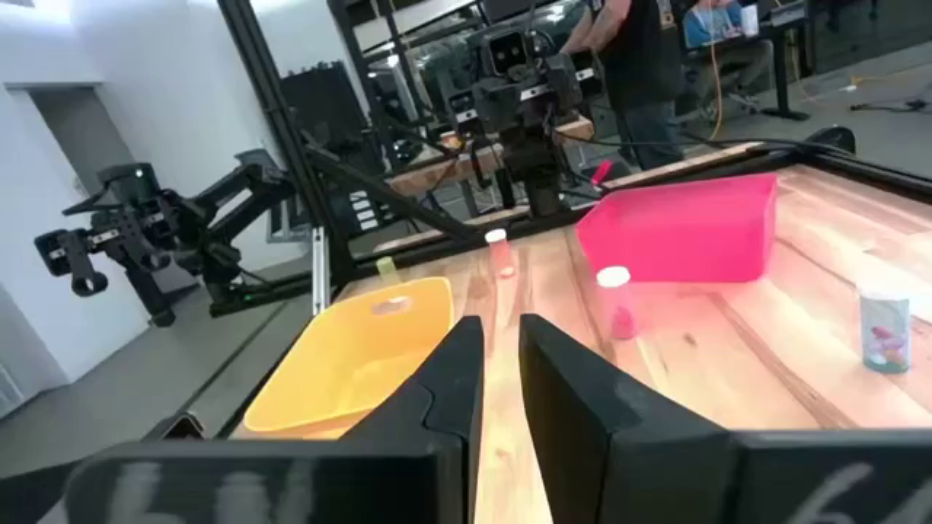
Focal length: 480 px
<question>How far must the jaws travel forward to reach the level of the white cap @ x=613, y=277?</question>
<answer>roughly 11.7 inches</answer>
